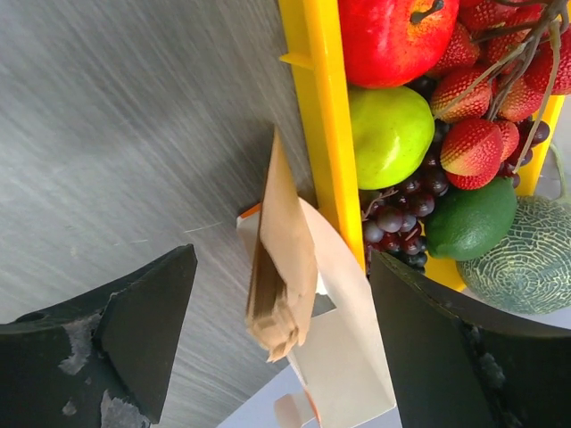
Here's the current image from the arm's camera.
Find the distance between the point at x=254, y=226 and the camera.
25.9 centimeters

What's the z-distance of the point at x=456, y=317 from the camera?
7.6 centimeters

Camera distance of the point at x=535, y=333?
6.0 centimeters

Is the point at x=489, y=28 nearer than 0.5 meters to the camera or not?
Yes

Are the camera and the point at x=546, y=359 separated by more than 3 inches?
No

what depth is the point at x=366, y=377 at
25.7 centimeters

